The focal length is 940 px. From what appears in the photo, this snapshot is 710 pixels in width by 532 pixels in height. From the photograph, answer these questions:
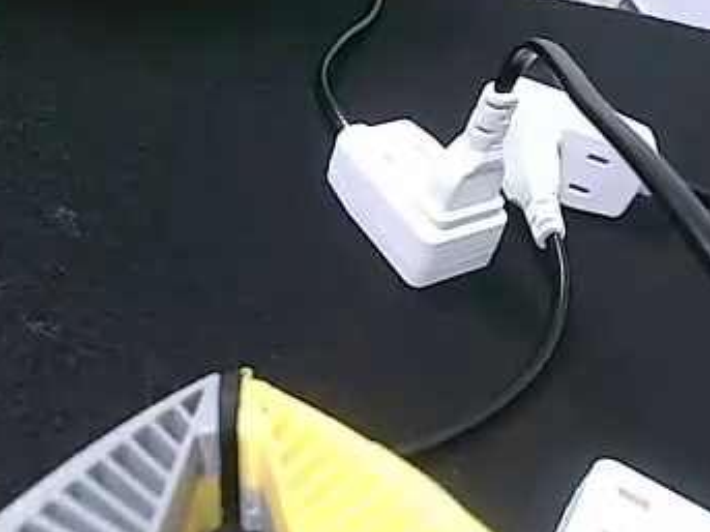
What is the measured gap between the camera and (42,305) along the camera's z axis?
0.687 ft

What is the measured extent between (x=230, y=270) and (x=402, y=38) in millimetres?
149

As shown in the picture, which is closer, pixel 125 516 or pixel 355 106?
pixel 125 516

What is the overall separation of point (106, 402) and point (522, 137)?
14.6 cm

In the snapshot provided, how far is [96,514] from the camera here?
102 mm

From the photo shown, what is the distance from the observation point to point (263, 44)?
1.042 ft

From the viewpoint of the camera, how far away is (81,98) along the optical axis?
10.57 inches

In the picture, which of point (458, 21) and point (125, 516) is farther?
point (458, 21)

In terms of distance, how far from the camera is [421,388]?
0.23 m

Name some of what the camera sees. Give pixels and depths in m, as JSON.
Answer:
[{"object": "plug", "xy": [493, 131], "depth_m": 0.226}, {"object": "socket", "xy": [410, 195], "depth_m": 0.245}]

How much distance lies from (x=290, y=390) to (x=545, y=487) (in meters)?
0.06

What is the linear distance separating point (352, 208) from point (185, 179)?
0.155ft

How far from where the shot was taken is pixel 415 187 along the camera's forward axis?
0.804ft

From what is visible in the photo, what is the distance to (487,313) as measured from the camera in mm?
251

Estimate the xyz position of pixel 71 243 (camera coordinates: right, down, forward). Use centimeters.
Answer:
(-7.0, -0.6, 22.6)

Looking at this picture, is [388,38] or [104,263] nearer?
[104,263]

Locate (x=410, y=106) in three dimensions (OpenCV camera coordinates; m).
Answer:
(0.019, -0.053, 0.314)

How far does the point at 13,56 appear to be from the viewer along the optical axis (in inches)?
10.79
